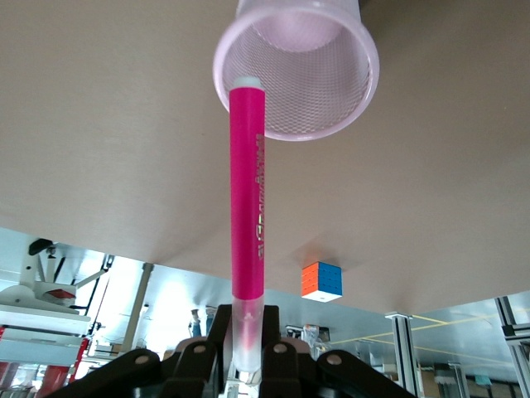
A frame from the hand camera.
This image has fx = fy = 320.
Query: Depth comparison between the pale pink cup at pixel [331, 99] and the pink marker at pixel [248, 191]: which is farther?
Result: the pale pink cup
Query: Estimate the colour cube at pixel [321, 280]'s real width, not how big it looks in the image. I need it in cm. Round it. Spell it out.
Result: eight centimetres
